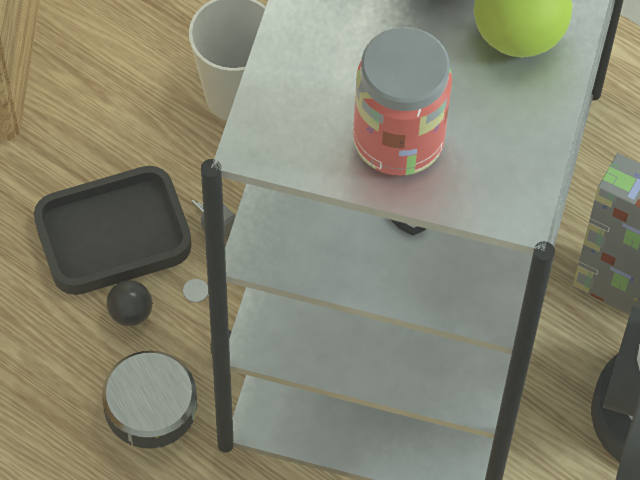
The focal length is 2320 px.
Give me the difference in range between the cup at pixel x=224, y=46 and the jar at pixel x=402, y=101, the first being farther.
0.69 m
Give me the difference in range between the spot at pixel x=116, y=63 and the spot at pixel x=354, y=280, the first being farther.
0.49 m
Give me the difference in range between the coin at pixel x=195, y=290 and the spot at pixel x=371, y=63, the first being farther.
0.60 m
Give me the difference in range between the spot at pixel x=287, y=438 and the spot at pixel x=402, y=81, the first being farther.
0.53 m
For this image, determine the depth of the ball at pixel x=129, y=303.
2.12 m
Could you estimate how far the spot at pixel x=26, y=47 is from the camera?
2.25 m
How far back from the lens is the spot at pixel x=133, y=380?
2.09 m
